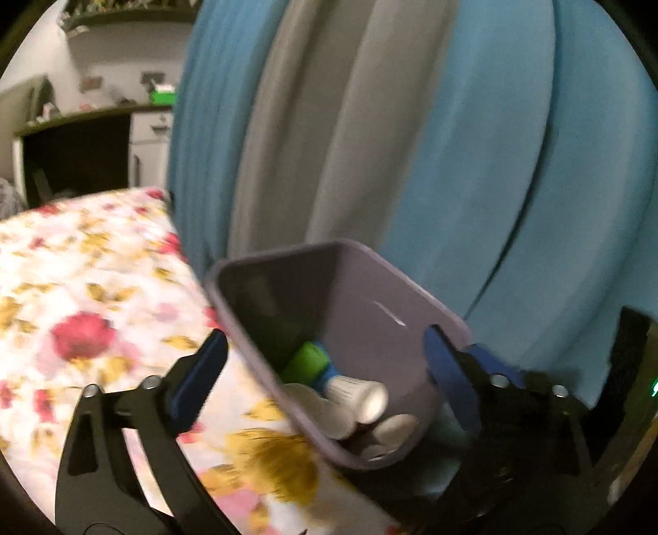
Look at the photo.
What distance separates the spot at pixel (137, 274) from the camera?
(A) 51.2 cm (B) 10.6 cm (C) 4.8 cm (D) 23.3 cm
D
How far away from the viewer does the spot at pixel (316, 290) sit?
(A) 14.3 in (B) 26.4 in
A
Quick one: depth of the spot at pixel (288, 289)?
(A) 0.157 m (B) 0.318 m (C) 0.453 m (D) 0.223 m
B
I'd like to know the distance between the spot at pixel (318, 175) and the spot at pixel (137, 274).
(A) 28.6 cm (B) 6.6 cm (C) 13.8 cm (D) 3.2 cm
A
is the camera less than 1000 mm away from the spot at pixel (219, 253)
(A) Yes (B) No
A
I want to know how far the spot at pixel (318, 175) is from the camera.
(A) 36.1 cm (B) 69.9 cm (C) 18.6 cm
A
